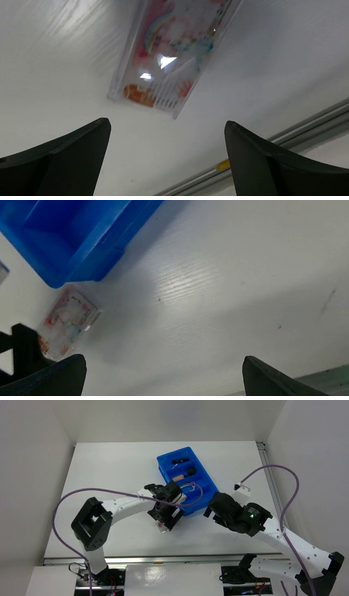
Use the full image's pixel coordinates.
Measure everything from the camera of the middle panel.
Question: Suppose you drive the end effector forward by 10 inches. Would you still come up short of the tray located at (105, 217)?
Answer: No

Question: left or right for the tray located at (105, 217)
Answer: Looks like left.

